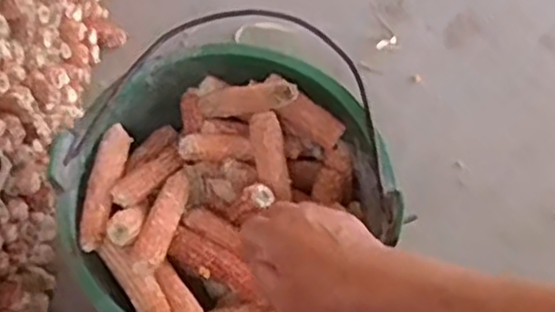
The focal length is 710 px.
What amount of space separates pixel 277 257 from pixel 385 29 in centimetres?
54.7

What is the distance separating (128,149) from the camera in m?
0.708

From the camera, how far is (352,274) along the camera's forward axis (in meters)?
0.481

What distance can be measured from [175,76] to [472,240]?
1.436 ft

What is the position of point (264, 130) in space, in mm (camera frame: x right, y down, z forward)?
(-13, -26, 695)

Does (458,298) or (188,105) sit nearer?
(458,298)

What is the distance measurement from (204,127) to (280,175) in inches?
3.94

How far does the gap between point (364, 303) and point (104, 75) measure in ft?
2.004

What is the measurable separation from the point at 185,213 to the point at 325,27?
0.413 meters

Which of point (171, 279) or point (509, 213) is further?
point (509, 213)

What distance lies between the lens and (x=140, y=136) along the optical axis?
74.9 cm

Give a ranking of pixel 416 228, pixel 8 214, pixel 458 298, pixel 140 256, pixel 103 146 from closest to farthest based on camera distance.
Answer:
pixel 458 298
pixel 140 256
pixel 103 146
pixel 8 214
pixel 416 228

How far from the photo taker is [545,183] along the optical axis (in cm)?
92.1

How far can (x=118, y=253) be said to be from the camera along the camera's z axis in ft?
2.104

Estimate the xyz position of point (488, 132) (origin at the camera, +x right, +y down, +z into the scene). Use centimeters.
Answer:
(27.8, -3.1, 94.1)

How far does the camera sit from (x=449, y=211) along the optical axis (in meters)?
0.914

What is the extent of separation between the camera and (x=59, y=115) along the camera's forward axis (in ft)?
2.866

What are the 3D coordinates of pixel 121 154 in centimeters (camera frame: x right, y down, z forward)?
(-15.4, -0.1, 69.6)

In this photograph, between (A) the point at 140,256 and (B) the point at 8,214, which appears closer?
(A) the point at 140,256

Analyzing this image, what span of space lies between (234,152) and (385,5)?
1.358ft

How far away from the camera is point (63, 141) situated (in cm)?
65.9

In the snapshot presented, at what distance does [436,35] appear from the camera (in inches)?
38.87

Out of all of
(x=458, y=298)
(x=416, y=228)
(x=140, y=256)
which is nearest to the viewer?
(x=458, y=298)
